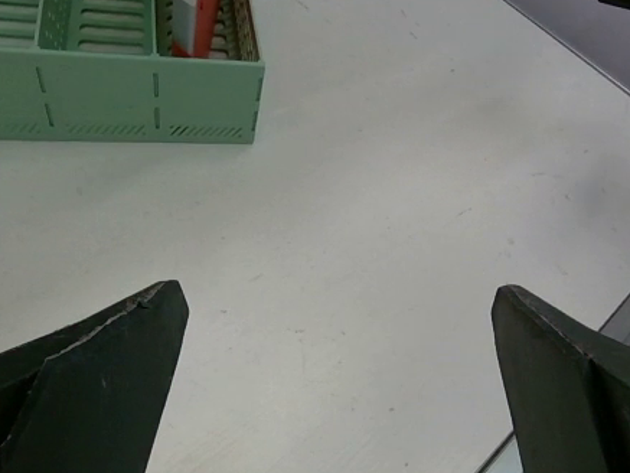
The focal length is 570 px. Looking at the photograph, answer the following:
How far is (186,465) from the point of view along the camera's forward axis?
359 millimetres

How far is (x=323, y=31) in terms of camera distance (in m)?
0.636

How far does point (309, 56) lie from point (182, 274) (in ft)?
0.967

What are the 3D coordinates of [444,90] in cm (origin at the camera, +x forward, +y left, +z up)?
(61.9, -14.5, 16.3)

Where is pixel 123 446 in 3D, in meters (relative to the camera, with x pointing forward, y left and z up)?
(0.117, 0.038, -0.042)

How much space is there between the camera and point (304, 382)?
15.84 inches

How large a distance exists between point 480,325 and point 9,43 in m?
0.487

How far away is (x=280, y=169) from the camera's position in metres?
0.509

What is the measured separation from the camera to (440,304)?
46.0 cm

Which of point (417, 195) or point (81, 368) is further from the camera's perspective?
point (417, 195)

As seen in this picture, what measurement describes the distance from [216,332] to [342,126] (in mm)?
247

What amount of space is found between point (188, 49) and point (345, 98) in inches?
7.50

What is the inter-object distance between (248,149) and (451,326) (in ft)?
0.776

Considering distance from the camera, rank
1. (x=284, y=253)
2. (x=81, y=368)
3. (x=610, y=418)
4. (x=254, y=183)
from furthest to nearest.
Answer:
(x=254, y=183)
(x=284, y=253)
(x=81, y=368)
(x=610, y=418)

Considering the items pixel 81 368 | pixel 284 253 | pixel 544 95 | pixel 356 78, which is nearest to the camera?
pixel 81 368

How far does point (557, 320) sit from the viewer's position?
0.358ft

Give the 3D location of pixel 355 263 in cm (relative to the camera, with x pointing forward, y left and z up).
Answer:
(46.7, -3.4, -2.2)

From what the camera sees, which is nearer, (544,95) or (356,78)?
(356,78)

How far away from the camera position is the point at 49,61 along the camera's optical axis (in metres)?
0.418

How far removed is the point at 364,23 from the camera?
65.9 cm

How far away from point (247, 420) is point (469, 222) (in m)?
0.267

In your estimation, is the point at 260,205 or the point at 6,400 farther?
the point at 260,205

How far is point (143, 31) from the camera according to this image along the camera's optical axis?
571 millimetres
